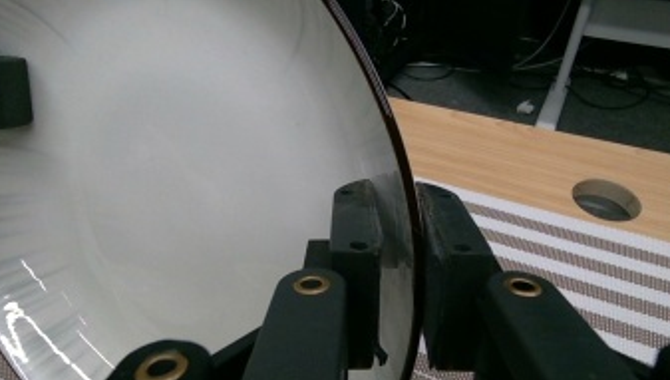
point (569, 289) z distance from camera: 266 millimeters
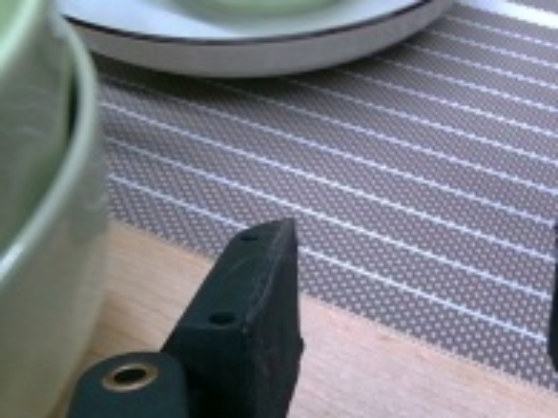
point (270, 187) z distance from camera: 183 millimeters
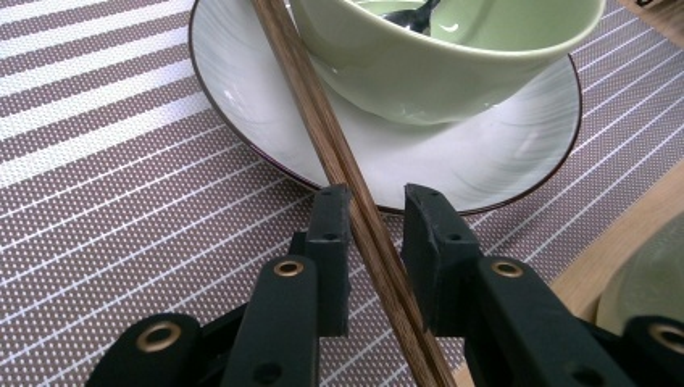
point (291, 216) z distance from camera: 147 millimeters
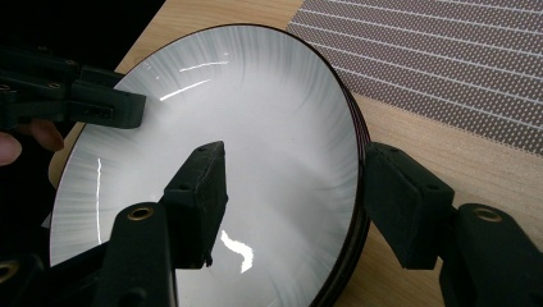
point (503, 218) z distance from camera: 64 millimeters
